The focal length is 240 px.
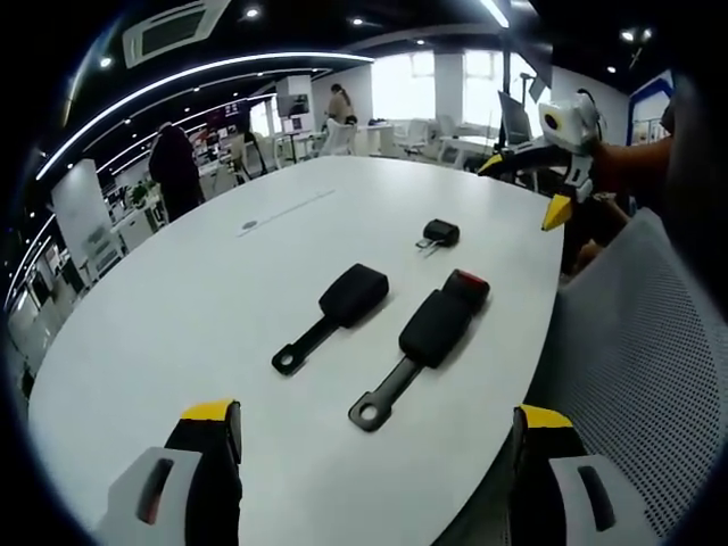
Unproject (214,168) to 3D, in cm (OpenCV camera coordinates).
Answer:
(-196.7, -148.8, 219.0)

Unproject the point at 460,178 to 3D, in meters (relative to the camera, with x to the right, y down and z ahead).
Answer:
(0.266, -0.358, 0.675)

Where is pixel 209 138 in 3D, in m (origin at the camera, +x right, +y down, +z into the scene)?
(-2.586, -2.381, 2.540)

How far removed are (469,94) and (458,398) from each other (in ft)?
14.66

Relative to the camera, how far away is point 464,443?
16.2cm

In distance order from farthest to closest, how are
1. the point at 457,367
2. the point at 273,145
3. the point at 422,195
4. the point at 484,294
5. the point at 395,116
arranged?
1. the point at 395,116
2. the point at 273,145
3. the point at 422,195
4. the point at 484,294
5. the point at 457,367

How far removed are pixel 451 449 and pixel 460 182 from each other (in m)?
0.68

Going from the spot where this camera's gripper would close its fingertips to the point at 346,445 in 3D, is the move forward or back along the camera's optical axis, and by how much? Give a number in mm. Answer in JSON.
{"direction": "forward", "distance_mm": 53}

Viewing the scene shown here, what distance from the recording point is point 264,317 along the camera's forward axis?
275 mm

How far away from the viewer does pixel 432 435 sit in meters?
0.17

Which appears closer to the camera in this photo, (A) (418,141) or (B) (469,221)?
(B) (469,221)

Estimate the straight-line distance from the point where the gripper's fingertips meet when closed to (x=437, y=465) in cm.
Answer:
9.7

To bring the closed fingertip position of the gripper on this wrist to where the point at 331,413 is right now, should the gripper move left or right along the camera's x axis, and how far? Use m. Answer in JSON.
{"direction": "left", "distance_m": 0.042}

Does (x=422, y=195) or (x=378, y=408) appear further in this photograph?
(x=422, y=195)

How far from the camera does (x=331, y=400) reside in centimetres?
19.9

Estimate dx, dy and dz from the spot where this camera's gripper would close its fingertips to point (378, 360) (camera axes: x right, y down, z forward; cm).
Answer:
(-0.1, 0.9, 11.4)

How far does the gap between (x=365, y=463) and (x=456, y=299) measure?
0.18m

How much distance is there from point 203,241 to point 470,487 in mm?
635

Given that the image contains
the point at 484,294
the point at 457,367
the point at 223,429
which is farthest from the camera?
the point at 484,294

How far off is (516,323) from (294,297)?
0.909 feet

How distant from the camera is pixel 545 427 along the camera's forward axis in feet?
0.23

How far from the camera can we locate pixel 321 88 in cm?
338.9

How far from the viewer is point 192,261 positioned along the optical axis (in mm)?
396

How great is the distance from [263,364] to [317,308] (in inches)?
3.66

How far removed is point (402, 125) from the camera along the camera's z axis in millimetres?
3275

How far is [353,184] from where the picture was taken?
0.63 meters

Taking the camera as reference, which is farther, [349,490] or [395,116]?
[395,116]
